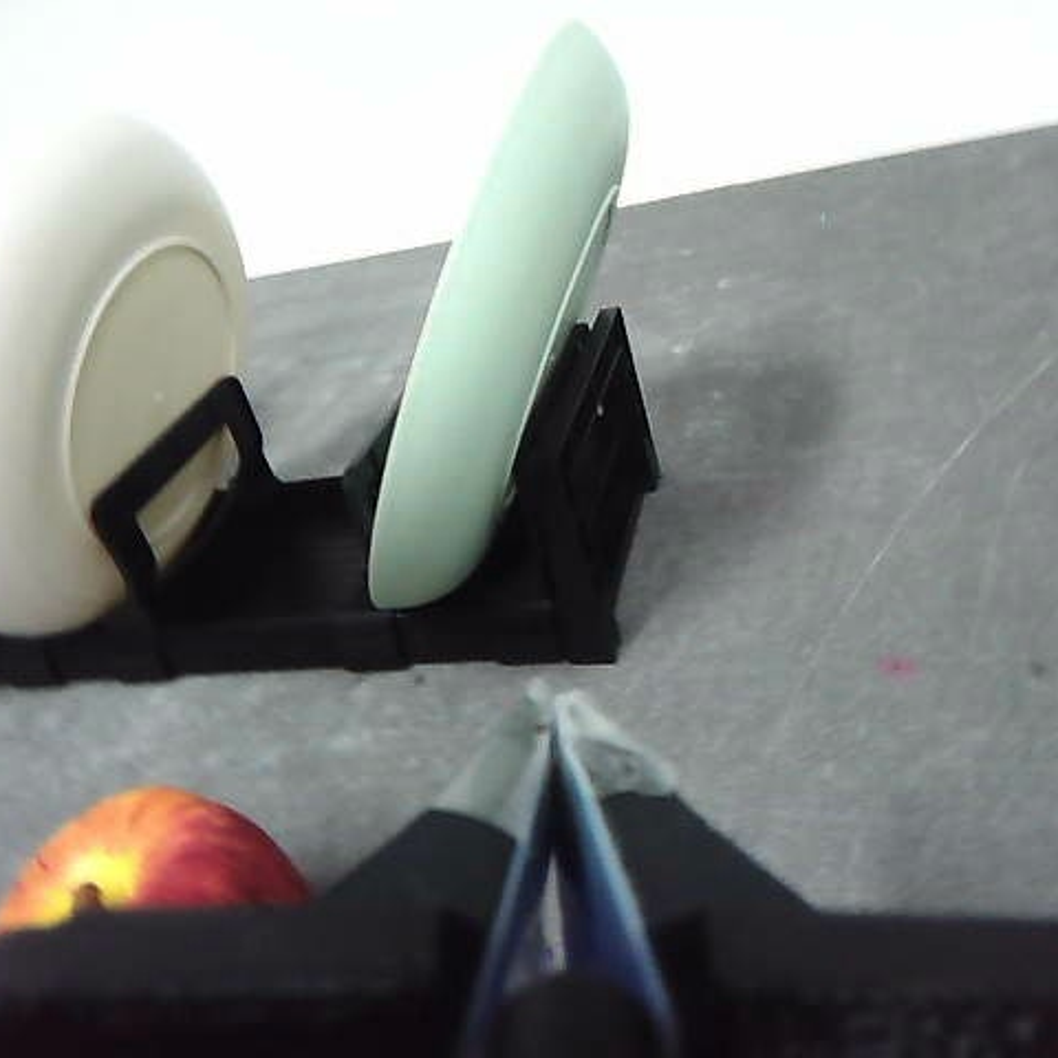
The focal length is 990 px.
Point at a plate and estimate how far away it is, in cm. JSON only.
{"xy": [510, 292], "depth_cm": 24.8}
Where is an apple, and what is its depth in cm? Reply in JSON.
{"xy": [153, 847], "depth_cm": 22.3}
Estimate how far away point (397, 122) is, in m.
0.768
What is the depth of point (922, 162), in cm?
65.9
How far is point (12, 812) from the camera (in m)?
0.347
